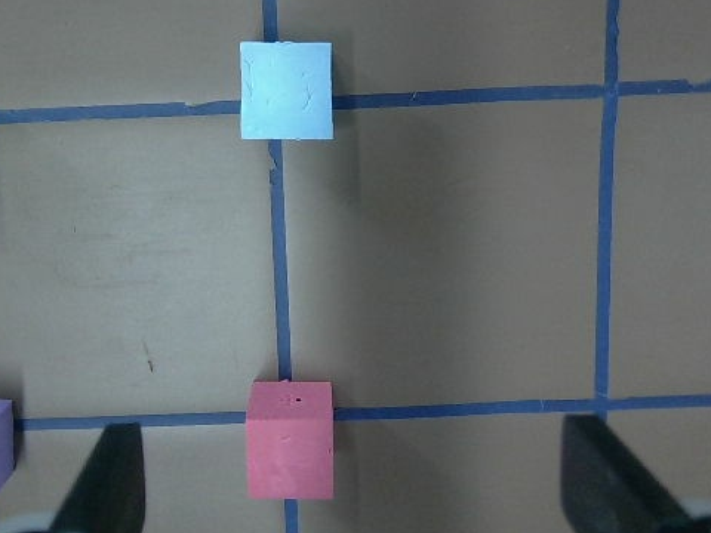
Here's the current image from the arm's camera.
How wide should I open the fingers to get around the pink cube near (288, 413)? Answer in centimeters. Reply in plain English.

For the pink cube near (288, 413), the width is 6.1 cm.

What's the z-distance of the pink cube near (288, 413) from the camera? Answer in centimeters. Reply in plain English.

The range from the camera to the pink cube near (288, 413) is 48.9 cm.

